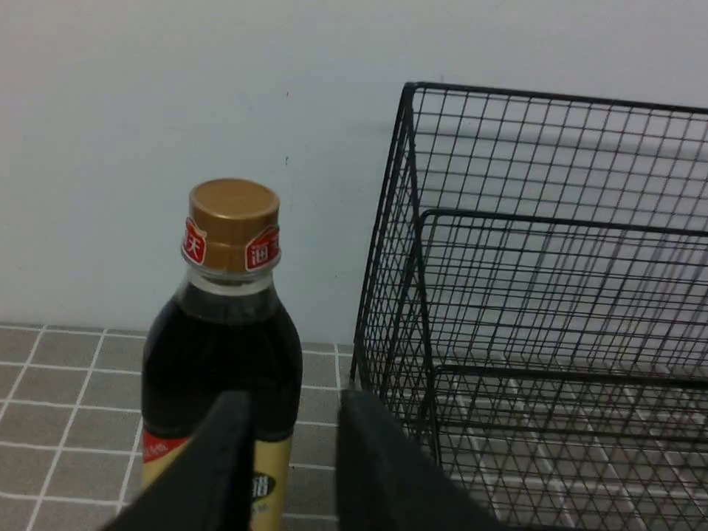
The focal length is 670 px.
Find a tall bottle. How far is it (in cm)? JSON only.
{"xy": [224, 343], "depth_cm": 22.9}
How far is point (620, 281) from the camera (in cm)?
54.5
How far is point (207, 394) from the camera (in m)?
0.236
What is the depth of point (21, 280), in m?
0.526
